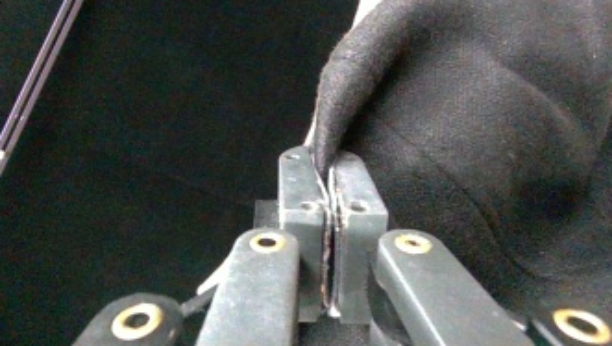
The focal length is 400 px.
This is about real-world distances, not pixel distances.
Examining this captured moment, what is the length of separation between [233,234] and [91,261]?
0.48 m

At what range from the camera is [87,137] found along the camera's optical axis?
1126mm

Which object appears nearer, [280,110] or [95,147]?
[95,147]

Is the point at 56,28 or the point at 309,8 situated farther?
the point at 309,8

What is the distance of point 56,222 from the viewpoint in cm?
114.0

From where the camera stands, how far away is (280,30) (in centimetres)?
137.6

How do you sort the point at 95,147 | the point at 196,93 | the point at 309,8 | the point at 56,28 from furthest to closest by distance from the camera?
the point at 309,8 → the point at 196,93 → the point at 95,147 → the point at 56,28

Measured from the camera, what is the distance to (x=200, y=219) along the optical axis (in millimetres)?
1398

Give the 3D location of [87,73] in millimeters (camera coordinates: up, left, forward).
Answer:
(281, 614, 1080)

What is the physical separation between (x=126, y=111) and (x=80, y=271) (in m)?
0.52

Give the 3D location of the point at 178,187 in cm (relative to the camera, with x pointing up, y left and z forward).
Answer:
(-4.9, 42.6, 132.2)

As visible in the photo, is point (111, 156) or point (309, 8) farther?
point (309, 8)

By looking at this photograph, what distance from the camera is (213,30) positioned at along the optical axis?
1.25 meters

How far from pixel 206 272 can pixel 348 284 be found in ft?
4.82

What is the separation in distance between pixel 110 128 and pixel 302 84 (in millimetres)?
686

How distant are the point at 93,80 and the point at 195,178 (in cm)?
44.1

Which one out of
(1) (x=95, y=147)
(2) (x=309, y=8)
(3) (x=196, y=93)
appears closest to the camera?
(1) (x=95, y=147)

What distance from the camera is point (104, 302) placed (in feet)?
4.23

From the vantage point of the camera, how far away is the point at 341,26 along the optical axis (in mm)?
1513

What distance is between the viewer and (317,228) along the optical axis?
8.5 cm

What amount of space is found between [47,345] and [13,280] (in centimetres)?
25.1

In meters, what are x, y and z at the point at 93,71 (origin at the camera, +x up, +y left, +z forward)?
(0.288, 0.602, 1.086)

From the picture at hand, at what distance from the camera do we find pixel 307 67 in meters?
1.48
